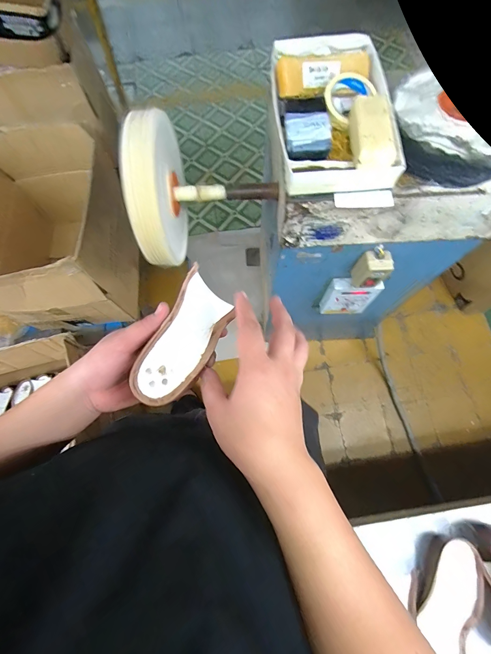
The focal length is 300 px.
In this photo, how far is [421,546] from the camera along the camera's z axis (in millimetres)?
520

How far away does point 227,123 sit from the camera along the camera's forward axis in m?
1.931

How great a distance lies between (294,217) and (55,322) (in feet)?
3.116

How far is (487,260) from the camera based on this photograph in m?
1.275

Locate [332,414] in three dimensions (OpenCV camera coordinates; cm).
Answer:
(39.3, 39.3, 136.7)

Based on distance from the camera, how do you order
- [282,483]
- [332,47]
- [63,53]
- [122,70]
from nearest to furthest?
[282,483] → [332,47] → [63,53] → [122,70]

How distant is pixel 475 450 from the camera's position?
1.331 m

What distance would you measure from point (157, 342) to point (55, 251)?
1073 millimetres

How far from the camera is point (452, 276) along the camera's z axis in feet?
4.704

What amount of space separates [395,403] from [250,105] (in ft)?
6.380

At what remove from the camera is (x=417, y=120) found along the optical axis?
0.496m

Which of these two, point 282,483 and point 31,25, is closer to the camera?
point 282,483

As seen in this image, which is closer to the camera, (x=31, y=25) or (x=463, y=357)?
(x=31, y=25)

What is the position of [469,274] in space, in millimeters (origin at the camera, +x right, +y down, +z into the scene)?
(1006, -235, 1364)

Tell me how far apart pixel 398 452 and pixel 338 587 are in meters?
1.291

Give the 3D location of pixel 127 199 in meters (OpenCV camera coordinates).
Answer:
(-0.202, -0.219, 0.522)

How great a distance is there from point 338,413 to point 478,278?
85.5 cm

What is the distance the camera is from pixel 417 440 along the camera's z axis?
138.9 cm

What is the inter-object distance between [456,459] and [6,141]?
2089mm

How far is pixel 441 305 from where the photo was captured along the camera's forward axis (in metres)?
1.519

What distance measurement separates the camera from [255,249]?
62.13 inches

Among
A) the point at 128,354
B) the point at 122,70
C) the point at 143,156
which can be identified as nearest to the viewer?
the point at 128,354

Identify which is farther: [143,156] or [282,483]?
[143,156]
